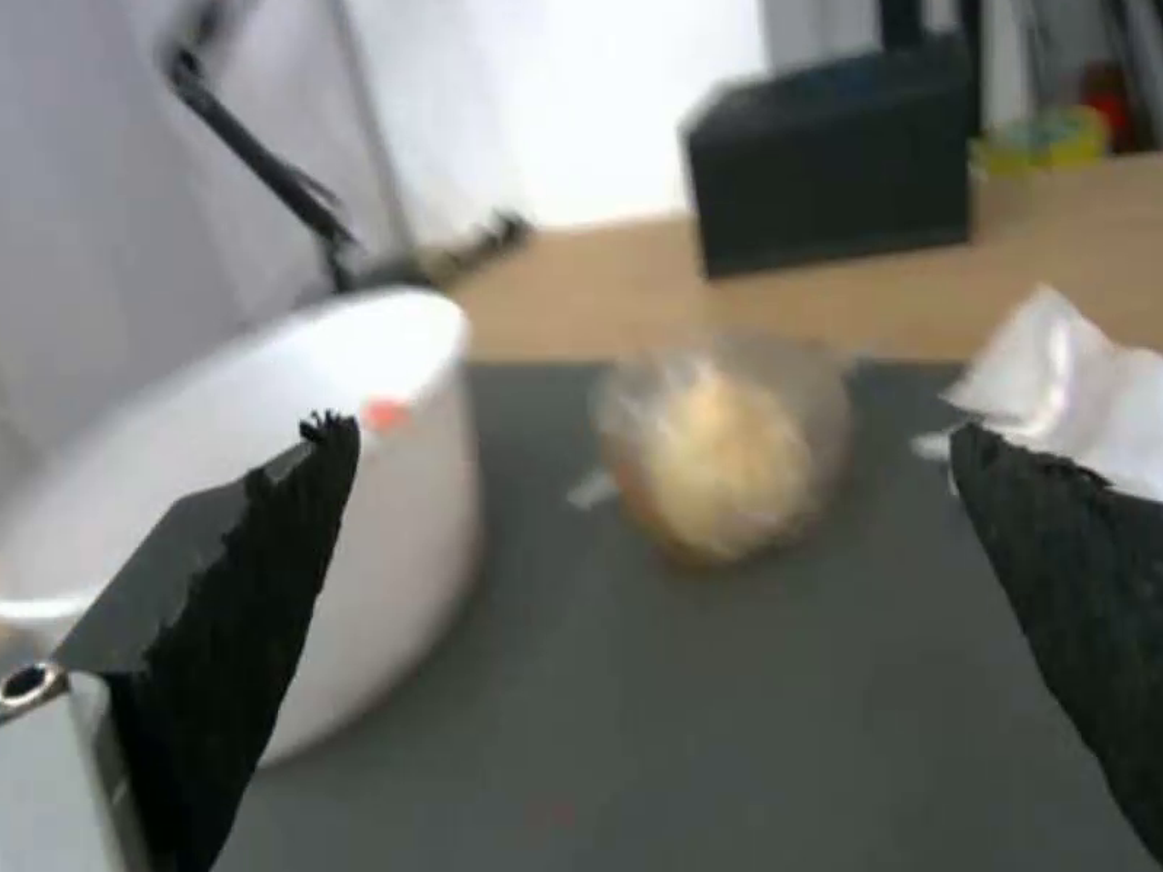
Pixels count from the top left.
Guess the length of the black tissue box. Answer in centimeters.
19.4
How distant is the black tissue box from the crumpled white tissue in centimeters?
27.7
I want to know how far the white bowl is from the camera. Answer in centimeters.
30.0
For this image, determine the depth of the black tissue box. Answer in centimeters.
51.1
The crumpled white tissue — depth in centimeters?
27.8
